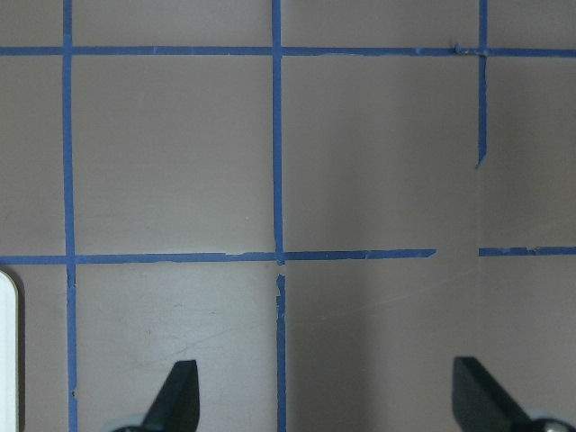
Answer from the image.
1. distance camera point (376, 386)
~0.496m.
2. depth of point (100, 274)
~0.481m.
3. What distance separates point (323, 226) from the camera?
~0.491m.
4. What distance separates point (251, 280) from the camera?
~0.488m.
